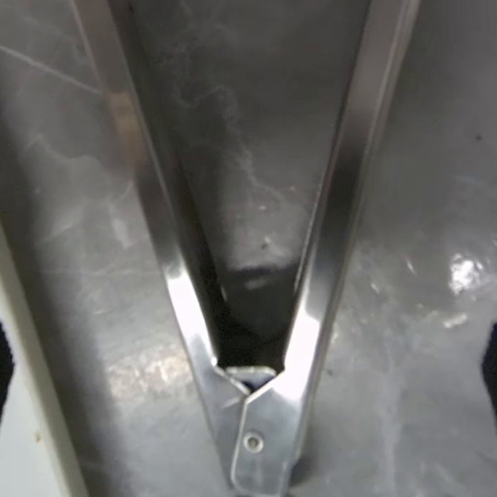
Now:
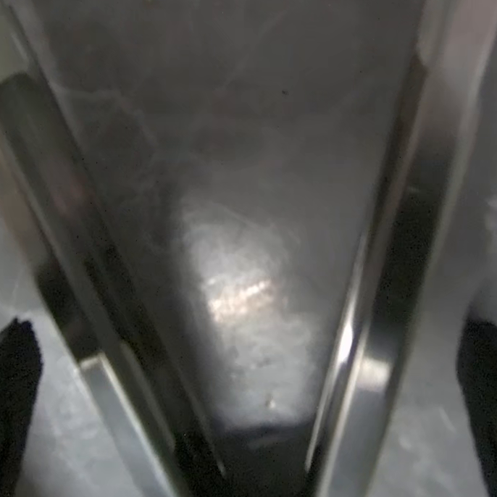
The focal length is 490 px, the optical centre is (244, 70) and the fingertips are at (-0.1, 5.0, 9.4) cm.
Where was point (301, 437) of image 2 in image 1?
[288, 278]
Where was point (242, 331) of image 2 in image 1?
[247, 178]
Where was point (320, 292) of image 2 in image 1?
[311, 143]
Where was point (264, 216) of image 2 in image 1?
[270, 78]
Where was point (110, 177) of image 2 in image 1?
[152, 42]
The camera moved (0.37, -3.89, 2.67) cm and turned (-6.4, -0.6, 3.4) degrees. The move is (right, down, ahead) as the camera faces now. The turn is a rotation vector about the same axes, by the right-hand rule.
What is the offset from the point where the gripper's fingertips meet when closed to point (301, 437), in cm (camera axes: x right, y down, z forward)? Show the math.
Same point in image 1: (288, 278)
Lens distortion: small
Corrected for the turn = (288, 278) rotated by (6.4, 0.6, -3.4) degrees = (302, 213)
Parallax in y = 213 - 437 = -224 px
Pixels from centre = 213 - 70 = 143 px
Depth = (focal length × move down - pixels from centre × move ahead) / parallax = (490 × (-3.89) - 143 × 2.67) / (-224) = (-1906.1 - 381.81) / (-224) = -2287.91 / (-224) = 10.2 cm
Right of the camera ≈ 1.2 cm
Down from the camera ≈ 7.2 cm
From the fingertips = (right, down, depth) - fingertips = (1.2, 7.2, 10.2) - (-0.1, 5.0, 9.4) = (1.3, 2.2, 0.8) cm
Would the fingertips close on that exact spot? no
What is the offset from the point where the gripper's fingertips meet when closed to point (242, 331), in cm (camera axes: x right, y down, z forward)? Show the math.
Same point in image 1: (247, 178)
Lens distortion: small
Corrected for the turn = (247, 178) rotated by (6.4, 0.6, -3.4) degrees = (257, 121)
Parallax in y = 121 - 331 = -210 px
Pixels from centre = 121 - 70 = 51 px
Depth = (focal length × move down - pixels from centre × move ahead) / parallax = (490 × (-3.89) - 51 × 2.67) / (-210) = (-1906.1 - 136.17) / (-210) = -2042.27 / (-210) = 9.7 cm
Right of the camera ≈ 0.0 cm
Down from the camera ≈ 4.9 cm
From the fingertips = (right, down, depth) - fingertips = (0.0, 4.9, 9.7) - (-0.1, 5.0, 9.4) = (0.1, -0.1, 0.3) cm
Would the fingertips close on that exact spot? yes
